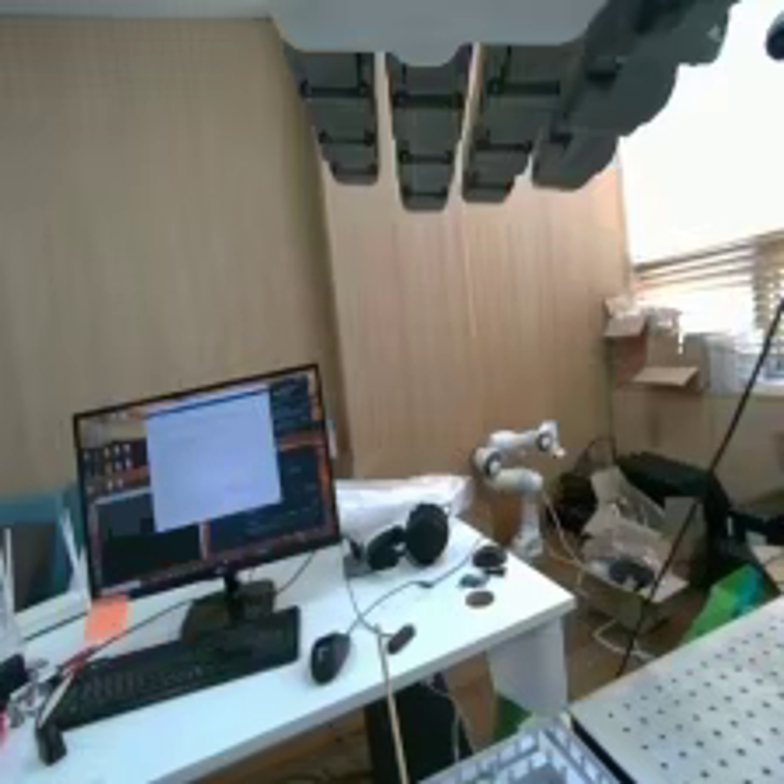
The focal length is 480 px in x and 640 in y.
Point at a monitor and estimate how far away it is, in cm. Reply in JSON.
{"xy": [180, 488], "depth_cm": 105.0}
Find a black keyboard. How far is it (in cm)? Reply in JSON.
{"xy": [99, 691], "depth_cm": 86.1}
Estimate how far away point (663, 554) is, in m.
2.077
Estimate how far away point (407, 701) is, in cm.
110.9
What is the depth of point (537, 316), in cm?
307.8
